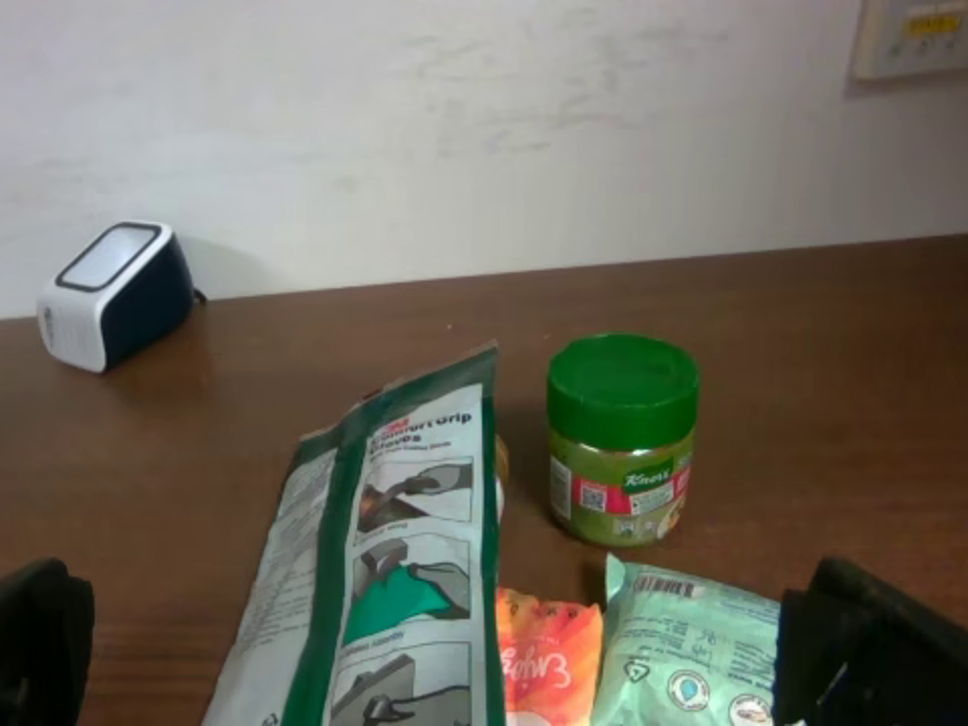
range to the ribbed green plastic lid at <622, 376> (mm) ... 289
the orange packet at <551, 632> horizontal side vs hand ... right
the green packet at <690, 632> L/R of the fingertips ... right
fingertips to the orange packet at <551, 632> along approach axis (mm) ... 108
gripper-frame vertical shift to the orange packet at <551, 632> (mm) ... 122 down
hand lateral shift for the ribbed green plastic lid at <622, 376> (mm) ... 97 right
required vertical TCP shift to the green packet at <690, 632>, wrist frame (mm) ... 111 down
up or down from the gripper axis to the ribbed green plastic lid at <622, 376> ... down
